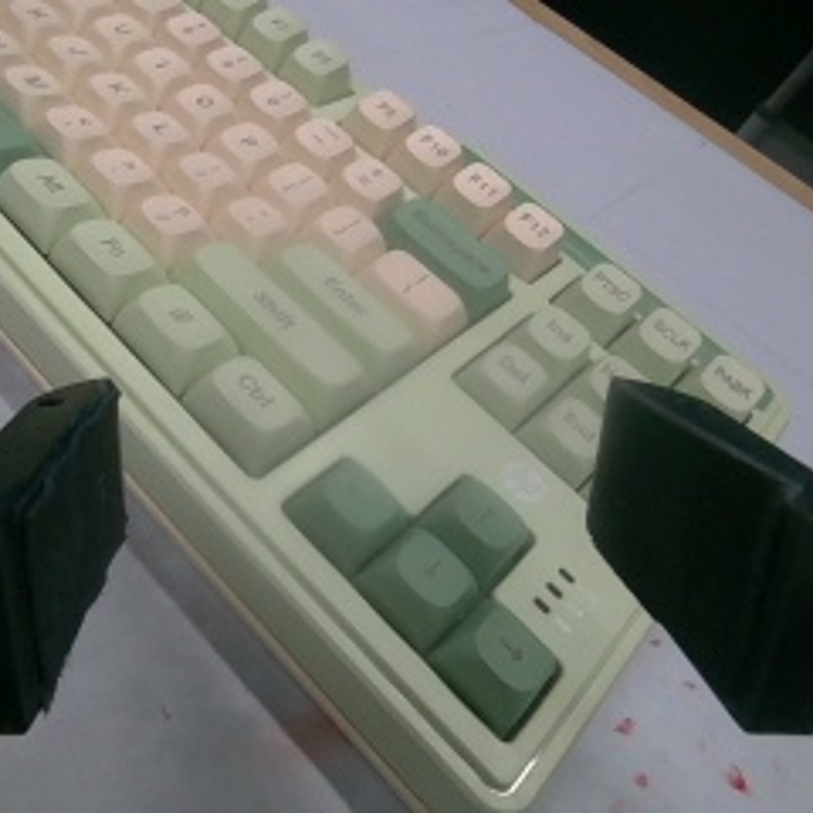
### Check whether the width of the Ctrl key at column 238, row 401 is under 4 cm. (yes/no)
yes

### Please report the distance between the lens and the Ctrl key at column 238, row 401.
roughly 14.5 cm

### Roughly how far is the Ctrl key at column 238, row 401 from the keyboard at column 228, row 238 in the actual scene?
roughly 5.2 cm

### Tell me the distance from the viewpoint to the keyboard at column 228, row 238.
roughly 17.8 cm

